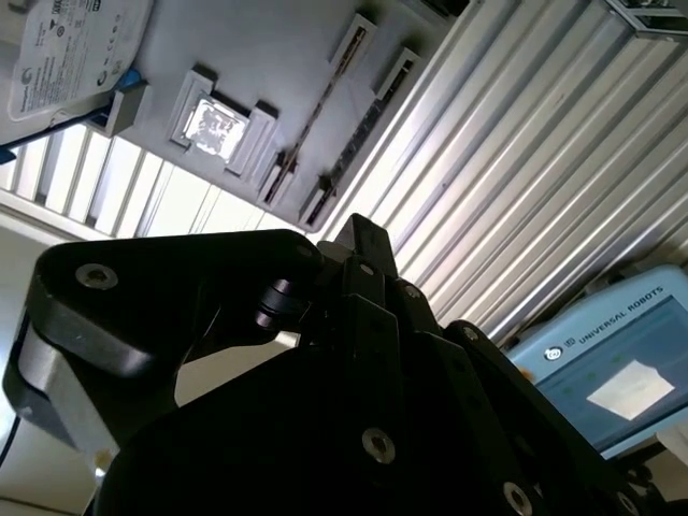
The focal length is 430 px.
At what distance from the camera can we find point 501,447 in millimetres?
72

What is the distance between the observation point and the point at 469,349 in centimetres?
11.1

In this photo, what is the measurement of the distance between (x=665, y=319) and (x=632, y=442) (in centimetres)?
18.5

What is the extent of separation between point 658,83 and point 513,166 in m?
0.111

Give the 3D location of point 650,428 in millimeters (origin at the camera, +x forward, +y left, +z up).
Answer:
(459, -336, -187)

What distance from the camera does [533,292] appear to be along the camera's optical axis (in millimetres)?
399

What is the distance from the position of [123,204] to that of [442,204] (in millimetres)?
261

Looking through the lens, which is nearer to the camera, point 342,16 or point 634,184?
point 342,16

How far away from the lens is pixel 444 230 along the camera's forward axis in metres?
0.363

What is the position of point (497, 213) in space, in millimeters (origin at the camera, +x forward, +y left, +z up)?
(355, -129, 37)

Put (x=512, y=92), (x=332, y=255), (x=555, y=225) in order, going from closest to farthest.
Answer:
(x=332, y=255) → (x=512, y=92) → (x=555, y=225)

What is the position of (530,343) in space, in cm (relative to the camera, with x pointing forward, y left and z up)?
(38.7, -17.2, -7.9)

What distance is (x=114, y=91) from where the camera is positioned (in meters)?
0.271

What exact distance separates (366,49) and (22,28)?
0.190m

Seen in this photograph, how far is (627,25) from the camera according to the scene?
0.929 ft

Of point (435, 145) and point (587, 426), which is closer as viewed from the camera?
point (435, 145)

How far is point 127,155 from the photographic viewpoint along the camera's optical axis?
32.3 centimetres

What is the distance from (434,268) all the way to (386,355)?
30.9 centimetres

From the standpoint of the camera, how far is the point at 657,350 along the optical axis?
1.300 feet

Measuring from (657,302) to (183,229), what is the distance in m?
0.409

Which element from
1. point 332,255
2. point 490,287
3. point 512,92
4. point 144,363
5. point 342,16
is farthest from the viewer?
point 490,287

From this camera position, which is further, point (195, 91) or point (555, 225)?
point (555, 225)

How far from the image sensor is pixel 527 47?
0.950 ft
